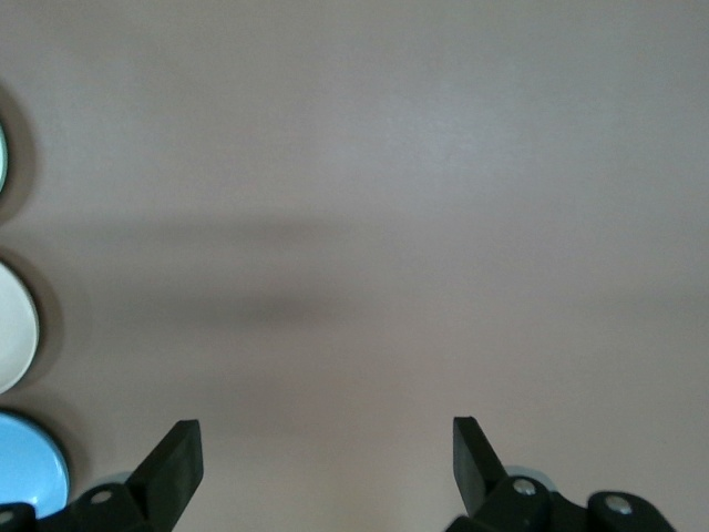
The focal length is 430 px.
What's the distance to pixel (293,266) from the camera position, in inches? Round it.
21
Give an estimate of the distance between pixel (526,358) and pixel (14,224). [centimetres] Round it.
65
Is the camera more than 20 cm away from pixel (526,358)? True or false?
true
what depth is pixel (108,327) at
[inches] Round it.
21
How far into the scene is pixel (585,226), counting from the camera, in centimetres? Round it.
51
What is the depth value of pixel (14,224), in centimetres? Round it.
51
